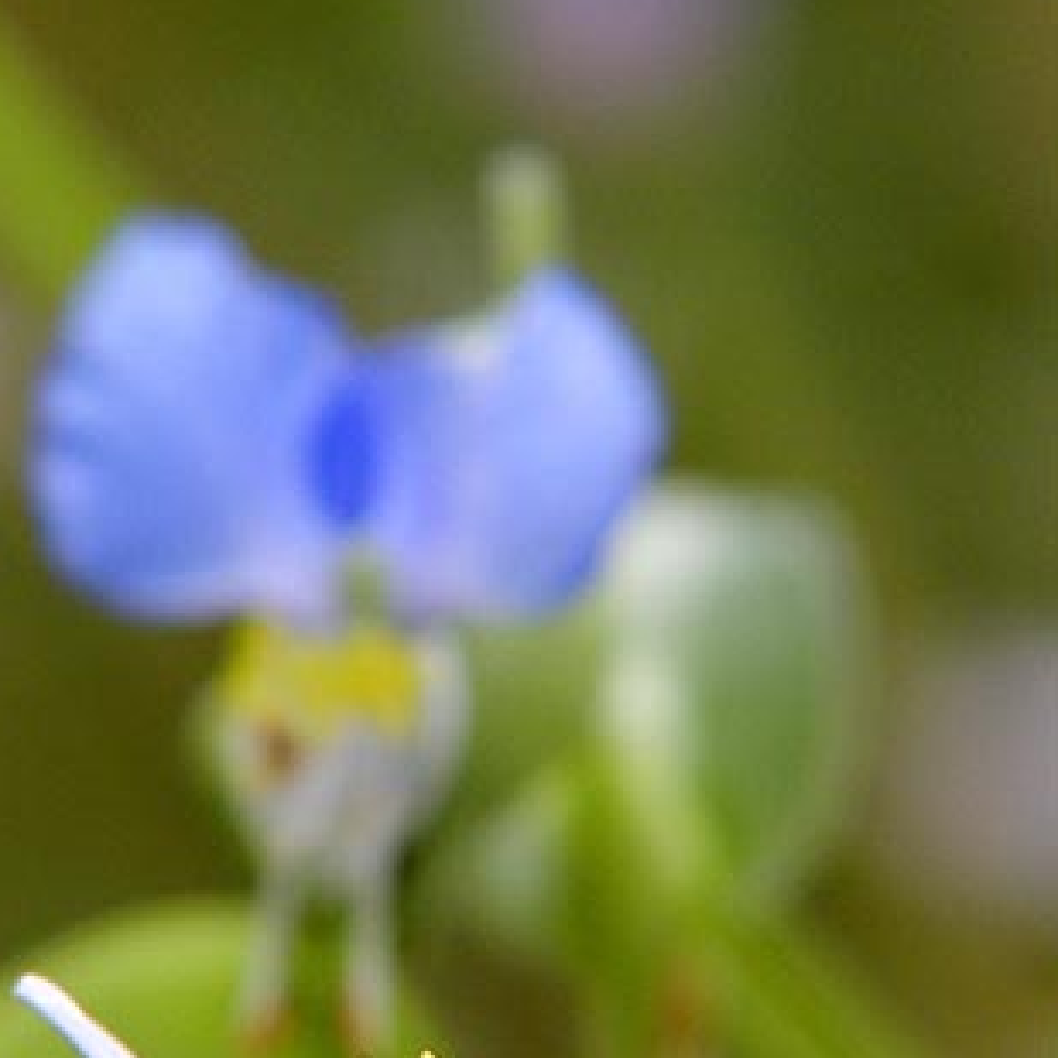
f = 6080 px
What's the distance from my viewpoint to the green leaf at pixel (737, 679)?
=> ~22.2 cm
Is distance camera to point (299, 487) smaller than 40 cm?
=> yes
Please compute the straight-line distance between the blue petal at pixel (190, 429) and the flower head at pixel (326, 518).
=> ~0.6 cm
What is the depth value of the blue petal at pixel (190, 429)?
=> ~20.1 cm
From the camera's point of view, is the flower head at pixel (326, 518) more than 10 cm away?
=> yes
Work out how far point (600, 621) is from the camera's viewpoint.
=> ~21.5 cm
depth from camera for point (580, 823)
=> ~21.5 cm
